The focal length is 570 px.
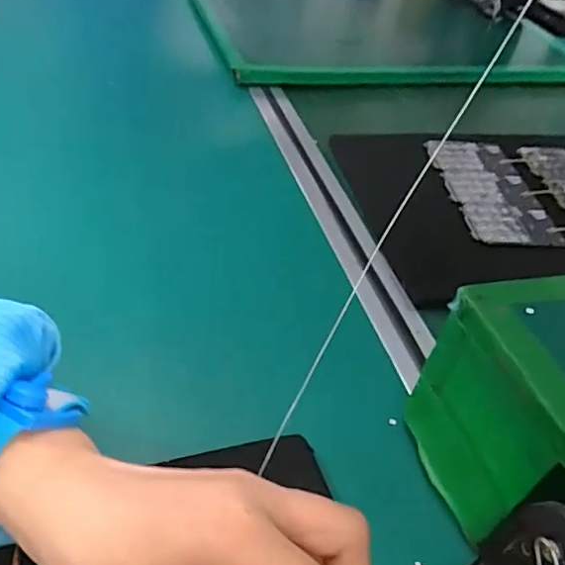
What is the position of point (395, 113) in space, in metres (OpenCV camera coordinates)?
(0.122, -0.181, 0.665)

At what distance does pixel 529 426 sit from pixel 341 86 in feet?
1.77

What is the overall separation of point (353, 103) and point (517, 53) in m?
0.35

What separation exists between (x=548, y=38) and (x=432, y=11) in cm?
18.4

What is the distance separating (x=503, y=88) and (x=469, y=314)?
0.57m

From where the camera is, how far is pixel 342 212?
0.58 m

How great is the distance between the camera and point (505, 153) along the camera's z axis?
1.941ft

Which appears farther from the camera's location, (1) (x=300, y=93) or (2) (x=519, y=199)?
(1) (x=300, y=93)

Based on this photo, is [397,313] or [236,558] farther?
[397,313]

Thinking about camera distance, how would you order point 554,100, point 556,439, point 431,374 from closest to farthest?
1. point 556,439
2. point 431,374
3. point 554,100

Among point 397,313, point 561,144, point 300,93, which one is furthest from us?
point 300,93

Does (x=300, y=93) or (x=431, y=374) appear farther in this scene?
(x=300, y=93)

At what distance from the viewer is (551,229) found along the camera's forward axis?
506 millimetres

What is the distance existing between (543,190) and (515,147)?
2.92 inches

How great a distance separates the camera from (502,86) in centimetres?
75.8

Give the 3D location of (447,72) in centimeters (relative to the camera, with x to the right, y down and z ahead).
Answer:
(19.3, -24.2, 72.8)

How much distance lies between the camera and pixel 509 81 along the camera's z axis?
2.485 feet

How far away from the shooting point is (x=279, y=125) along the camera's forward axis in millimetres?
644

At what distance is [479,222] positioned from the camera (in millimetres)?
499

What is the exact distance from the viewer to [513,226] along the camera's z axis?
50.1cm

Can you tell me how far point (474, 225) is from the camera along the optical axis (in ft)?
1.63

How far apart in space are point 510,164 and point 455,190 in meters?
0.08

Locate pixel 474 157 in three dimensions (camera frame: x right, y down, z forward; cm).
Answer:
(18.4, -11.6, 58.5)
